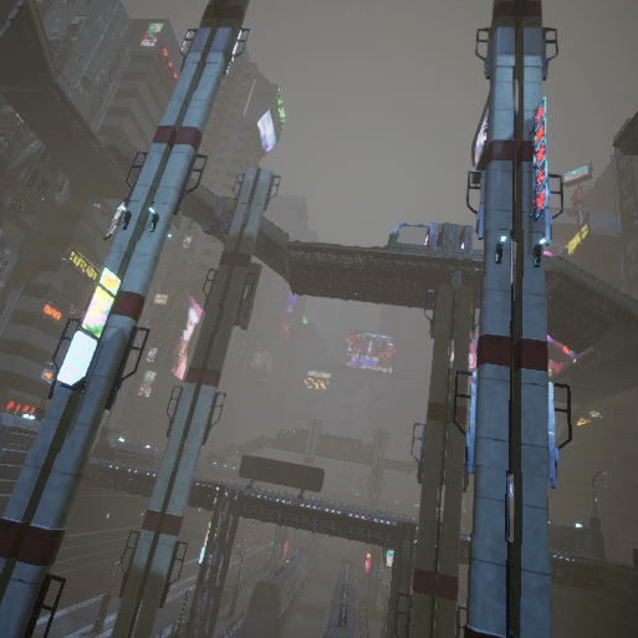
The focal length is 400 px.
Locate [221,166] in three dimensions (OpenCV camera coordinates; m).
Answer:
(-19.38, -29.95, 80.84)

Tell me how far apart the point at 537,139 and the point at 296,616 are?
51457 millimetres

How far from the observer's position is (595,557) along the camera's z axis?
29538mm

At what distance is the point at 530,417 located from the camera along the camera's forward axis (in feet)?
42.3

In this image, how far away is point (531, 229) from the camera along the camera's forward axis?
15.8m

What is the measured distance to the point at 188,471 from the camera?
23.3 metres

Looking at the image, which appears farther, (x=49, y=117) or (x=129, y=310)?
(x=49, y=117)

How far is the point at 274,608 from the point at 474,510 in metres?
28.9

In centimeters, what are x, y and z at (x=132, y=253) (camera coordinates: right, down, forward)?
(-823, -284, 1751)

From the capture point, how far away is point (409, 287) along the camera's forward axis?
3029 centimetres

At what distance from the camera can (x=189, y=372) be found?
25.9m

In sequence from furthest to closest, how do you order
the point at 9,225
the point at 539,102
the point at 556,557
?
1. the point at 9,225
2. the point at 556,557
3. the point at 539,102

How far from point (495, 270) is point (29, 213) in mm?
41757

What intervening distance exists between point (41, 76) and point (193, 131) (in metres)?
21.6

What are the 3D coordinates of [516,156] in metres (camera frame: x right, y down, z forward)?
(8.50, -6.94, 18.10)

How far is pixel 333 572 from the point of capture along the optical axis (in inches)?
2896

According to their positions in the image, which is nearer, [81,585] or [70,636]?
[70,636]

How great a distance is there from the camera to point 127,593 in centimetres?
2067

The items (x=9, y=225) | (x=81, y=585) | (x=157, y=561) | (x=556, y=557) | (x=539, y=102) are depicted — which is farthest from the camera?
(x=9, y=225)

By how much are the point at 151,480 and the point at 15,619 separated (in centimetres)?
1936

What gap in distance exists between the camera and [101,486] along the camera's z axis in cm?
3103

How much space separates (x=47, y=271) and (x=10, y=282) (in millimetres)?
3329

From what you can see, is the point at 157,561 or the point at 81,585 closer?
the point at 157,561
